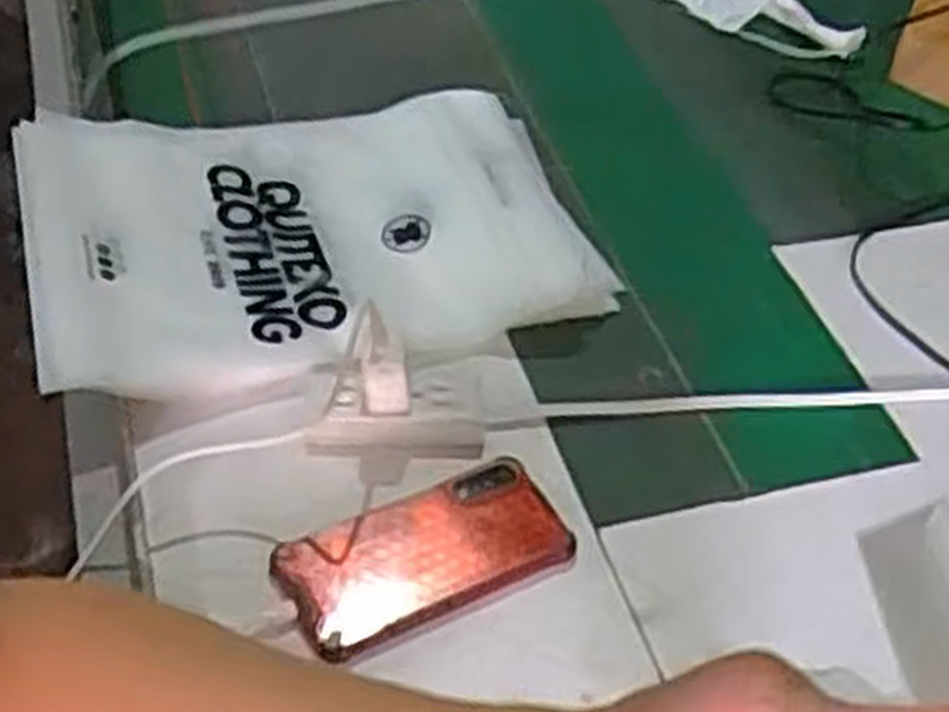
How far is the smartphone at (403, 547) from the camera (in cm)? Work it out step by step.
Edge pixels: (296, 618), (551, 503)
Real size parallel to the image plane ≈ 16.4 cm
Size in the image = sqrt((551 - 296)^2 + (618 - 503)^2) = 280 px
Focal length ≈ 1200 px
Depth = focal length * real size / size in the image = 1200 * 16.4 / 280 = 70.3 cm
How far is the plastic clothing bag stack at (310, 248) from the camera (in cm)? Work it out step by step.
Edge pixels: (29, 313), (618, 278)
Real size parallel to the image plane ≈ 43.3 cm
Size in the image = sqrt((618 - 29)^2 + (313 - 278)^2) = 590 px
Depth = focal length * real size / size in the image = 1200 * 43.3 / 590 = 88.1 cm
